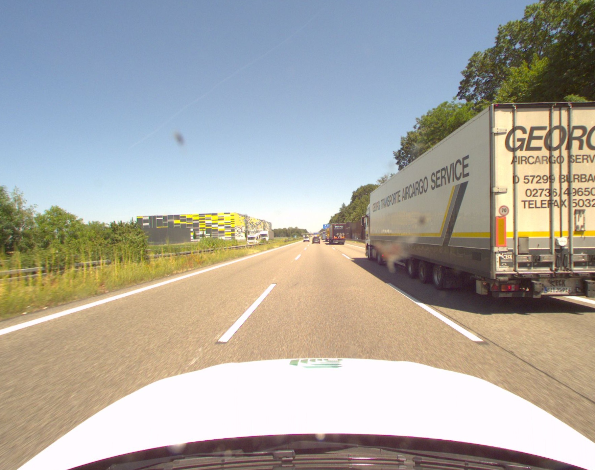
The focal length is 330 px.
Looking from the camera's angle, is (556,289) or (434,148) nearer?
(556,289)

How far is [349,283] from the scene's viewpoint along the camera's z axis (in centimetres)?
1034

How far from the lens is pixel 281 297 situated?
318 inches

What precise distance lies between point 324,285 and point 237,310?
3.94 metres

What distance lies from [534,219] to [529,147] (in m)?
1.18

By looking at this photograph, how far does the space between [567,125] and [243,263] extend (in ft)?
55.3

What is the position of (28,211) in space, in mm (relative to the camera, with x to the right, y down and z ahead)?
(-31913, -2805, 40717)

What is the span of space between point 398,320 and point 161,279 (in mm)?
9850

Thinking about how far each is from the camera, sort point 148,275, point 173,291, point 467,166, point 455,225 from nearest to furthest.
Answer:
point 467,166 → point 455,225 → point 173,291 → point 148,275

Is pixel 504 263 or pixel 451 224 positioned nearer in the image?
pixel 504 263

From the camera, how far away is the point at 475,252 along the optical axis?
6.52 meters

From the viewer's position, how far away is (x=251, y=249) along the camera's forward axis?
3558 centimetres

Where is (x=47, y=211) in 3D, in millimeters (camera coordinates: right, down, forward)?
(-31488, -2885, 43060)

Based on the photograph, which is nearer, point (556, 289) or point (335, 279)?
point (556, 289)

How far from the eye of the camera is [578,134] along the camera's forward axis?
497 centimetres

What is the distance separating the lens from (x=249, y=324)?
5.78 meters

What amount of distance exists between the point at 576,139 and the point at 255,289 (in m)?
7.91

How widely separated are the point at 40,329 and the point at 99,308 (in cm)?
169

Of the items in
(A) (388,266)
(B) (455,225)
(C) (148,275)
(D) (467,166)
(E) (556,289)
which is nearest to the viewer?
(E) (556,289)

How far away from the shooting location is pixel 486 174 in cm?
611

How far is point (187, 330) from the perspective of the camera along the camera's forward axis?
5476 mm

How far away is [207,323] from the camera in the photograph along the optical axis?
5.86 m

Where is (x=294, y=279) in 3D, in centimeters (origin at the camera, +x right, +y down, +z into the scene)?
(-4, 156, 1150)
